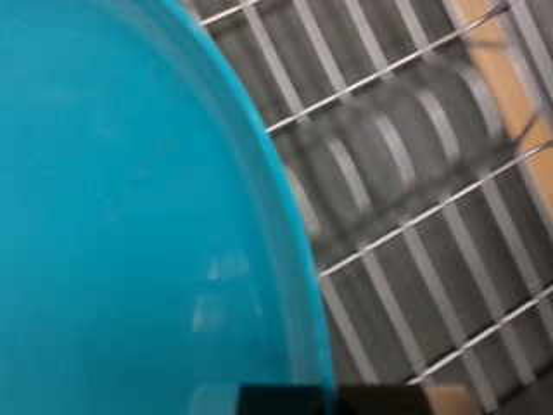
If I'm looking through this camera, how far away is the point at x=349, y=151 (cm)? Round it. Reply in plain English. The z-distance from the camera to the point at x=349, y=151 is 33cm.
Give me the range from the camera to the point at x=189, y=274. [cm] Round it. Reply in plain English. The estimated depth of the point at x=189, y=274 from the camera is 15cm.
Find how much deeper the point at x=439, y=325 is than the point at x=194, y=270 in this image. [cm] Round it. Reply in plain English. Seen from the camera, the point at x=439, y=325 lies further off than the point at x=194, y=270 by about 19cm.
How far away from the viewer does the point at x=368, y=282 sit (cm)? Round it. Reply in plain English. From where the picture was taken, the point at x=368, y=282 is about 34cm away.
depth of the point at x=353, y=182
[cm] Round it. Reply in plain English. The point at x=353, y=182 sits 30cm from the camera.
